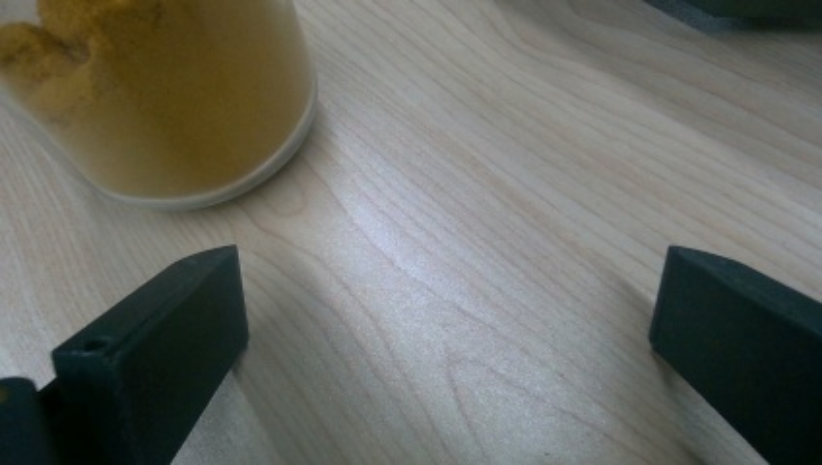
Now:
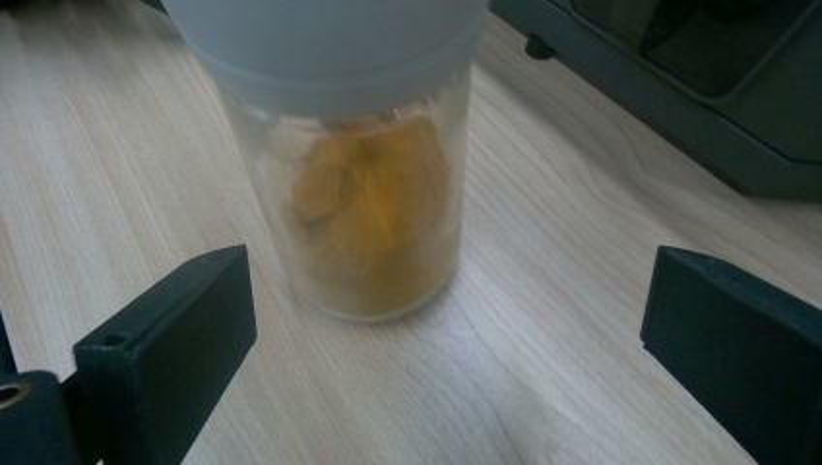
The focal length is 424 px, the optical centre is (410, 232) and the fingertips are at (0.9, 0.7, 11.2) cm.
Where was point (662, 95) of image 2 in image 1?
out of view
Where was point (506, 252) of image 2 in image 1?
[395, 118]
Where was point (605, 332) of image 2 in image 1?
[531, 202]
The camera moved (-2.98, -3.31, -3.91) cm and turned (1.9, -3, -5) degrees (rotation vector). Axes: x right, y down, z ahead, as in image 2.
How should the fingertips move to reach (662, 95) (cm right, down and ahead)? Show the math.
Match in image 1: out of view, so can't triangulate
Depth by eye ≈ 15.9 cm
Right of the camera ≈ 9.6 cm
Down from the camera ≈ -5.2 cm
Offset = (right, down, depth) - fingertips = (9.6, -5.2, 15.9) - (0.9, 0.7, 11.2) = (8.7, -5.9, 4.7) cm
Is that point where the fingertips would close? no
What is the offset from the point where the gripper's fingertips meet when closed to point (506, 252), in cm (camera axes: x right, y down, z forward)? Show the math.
Match in image 1: (395, 118)
Lens distortion: small
Without the rotation = (395, 118) rotated by (-1.9, 3, 5) degrees = (427, 133)
Disparity in y = 133 - 252 = -119 px
Pixels from centre = 133 - 232 = -99 px
Depth = (focal length * move down - pixels from centre * move ahead) / disparity = (424 * (-3.31) - (-99) * (-3.91)) / (-119) = (-1403.44 - 387.09) / (-119) = -1790.53 / (-119) = 15.0 cm
Right of the camera = (x - centre x) * depth / focal length = (506 - 410) * 15.0 / 424 = 3.4 cm
Down from the camera = (y - centre y) * depth / focal length = (252 - 232) * 15.0 / 424 = 0.7 cm
Offset = (right, down, depth) - fingertips = (3.4, 0.7, 15.0) - (0.9, 0.7, 11.2) = (2.5, 0.0, 3.8) cm
Is that point where the fingertips would close? no
